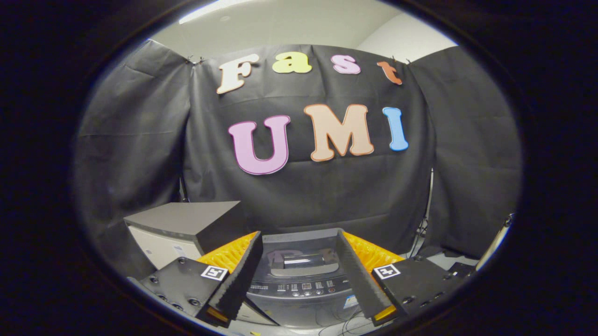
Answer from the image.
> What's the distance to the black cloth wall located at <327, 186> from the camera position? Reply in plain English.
Approximately 71.8 centimetres.
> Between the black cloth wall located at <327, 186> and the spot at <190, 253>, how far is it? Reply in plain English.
It comes to 63.1 centimetres.
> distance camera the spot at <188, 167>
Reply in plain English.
Roughly 63.6 centimetres from the viewpoint.
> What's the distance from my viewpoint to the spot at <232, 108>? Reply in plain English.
That's 66.7 centimetres.
